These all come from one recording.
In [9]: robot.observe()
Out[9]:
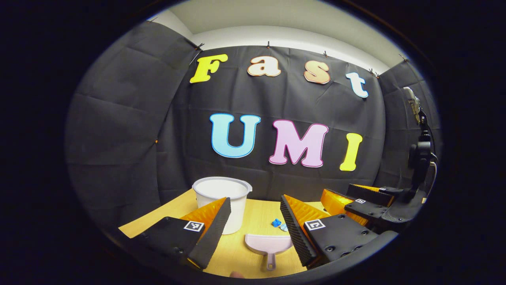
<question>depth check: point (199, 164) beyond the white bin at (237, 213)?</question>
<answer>Yes.</answer>
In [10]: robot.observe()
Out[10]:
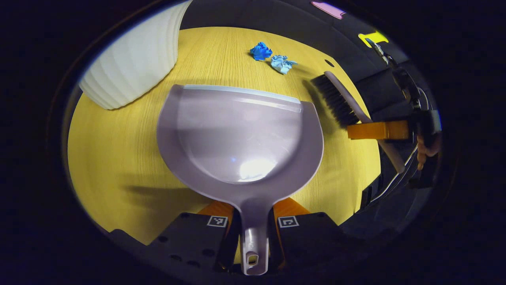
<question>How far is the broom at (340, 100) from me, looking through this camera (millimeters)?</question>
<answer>210</answer>
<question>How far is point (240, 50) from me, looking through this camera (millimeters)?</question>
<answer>212</answer>
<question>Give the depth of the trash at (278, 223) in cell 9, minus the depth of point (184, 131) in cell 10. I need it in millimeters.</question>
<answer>338</answer>
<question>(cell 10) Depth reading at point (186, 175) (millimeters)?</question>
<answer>109</answer>
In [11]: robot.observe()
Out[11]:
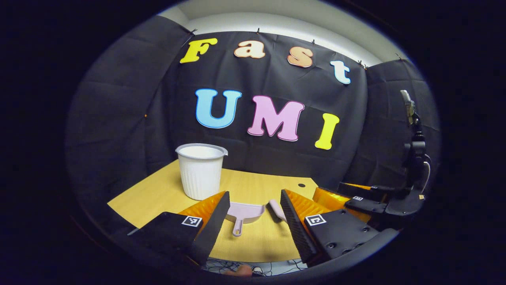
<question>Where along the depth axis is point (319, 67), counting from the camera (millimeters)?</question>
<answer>720</answer>
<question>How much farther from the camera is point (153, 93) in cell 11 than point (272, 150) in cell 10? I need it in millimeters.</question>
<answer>491</answer>
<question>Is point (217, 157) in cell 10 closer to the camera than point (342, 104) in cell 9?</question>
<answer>Yes.</answer>
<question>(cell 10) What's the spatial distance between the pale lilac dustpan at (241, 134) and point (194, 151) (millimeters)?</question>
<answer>62</answer>
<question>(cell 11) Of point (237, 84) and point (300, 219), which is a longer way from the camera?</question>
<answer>point (237, 84)</answer>
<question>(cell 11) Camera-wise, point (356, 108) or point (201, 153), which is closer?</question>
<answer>point (201, 153)</answer>
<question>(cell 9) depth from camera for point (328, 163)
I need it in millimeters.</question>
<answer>726</answer>
